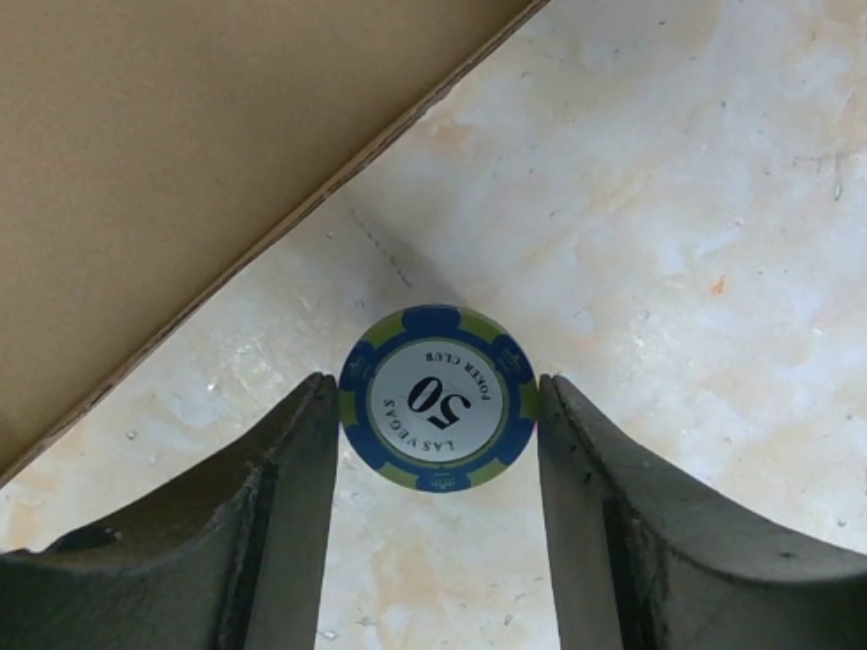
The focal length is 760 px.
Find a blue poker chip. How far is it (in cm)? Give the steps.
Pixel: (437, 372)
Endpoints: (438, 305), (438, 492)
Span in the image = 492 - 305 = 187 px
True span: about 3.9 cm
Depth = focal length * true span / span in the image = 760 * 3.9 / 187 = 15.9 cm
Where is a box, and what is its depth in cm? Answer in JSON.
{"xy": [37, 81], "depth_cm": 16.0}
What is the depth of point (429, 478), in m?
0.154
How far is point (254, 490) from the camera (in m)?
0.089
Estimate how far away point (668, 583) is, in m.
0.063
